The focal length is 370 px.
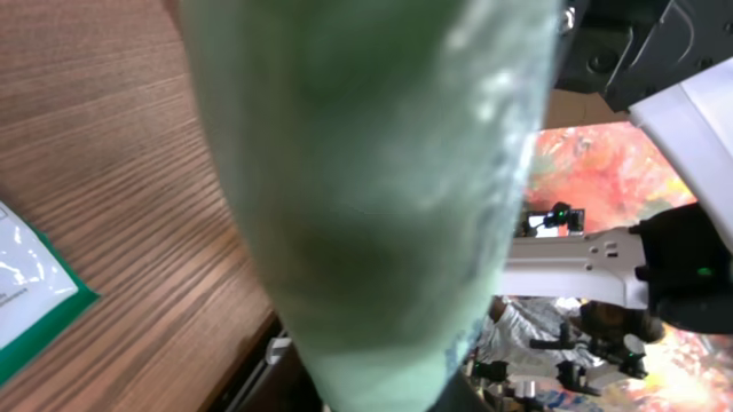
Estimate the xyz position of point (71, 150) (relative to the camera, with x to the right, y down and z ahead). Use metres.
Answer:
(-0.187, -0.036, 0.233)

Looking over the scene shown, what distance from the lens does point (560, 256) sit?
0.35 metres

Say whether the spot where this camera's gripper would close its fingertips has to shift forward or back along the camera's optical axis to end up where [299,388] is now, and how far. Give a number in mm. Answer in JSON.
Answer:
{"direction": "back", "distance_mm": 34}

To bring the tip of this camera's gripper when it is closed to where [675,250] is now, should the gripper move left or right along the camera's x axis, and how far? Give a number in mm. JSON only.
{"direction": "right", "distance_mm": 253}

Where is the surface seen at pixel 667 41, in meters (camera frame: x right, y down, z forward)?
(0.133, -0.073, 0.163)

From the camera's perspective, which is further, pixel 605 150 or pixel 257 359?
pixel 605 150

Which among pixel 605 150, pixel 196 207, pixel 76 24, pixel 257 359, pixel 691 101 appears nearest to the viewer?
pixel 691 101

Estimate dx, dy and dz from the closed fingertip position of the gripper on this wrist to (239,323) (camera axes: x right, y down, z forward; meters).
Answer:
(-0.123, 0.081, 0.269)

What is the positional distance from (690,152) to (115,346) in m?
0.39

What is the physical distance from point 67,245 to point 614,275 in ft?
1.35

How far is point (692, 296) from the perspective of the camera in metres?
0.28

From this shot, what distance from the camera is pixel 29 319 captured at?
20.4cm

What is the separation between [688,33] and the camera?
15.9cm

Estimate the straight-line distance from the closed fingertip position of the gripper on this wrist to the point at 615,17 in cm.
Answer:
10.8

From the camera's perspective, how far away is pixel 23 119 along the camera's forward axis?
0.696ft

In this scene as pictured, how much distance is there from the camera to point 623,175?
1.57 meters

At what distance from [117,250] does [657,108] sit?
34.6cm

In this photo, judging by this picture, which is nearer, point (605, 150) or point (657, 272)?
point (657, 272)

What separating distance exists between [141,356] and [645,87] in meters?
0.37

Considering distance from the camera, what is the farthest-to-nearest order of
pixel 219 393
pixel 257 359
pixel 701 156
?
1. pixel 257 359
2. pixel 219 393
3. pixel 701 156

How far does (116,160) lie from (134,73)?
0.215 ft

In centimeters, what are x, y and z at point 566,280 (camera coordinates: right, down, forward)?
(18.6, 6.8, 34.3)

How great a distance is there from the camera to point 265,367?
37.1 centimetres

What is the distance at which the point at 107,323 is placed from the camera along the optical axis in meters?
0.25

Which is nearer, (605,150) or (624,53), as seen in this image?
(624,53)

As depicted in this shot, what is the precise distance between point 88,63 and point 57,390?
0.687 feet

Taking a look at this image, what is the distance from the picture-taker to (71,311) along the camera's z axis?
223 mm
